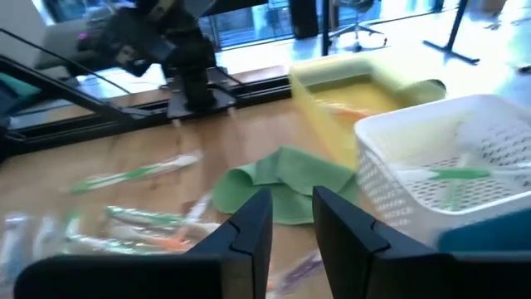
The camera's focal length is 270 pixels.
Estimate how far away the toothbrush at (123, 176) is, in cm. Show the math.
Actual span ≈ 19.4 cm
Edge pixels: (70, 191), (201, 156)
Span in pixels = √((201 − 70)² + (191 − 156)²) = 136 px
Depth = focal length × actual span ÷ span in pixels = 270 × 19.4 ÷ 136 = 38.5 cm
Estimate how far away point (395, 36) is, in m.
3.15
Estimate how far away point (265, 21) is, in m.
3.27
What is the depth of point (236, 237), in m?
0.07
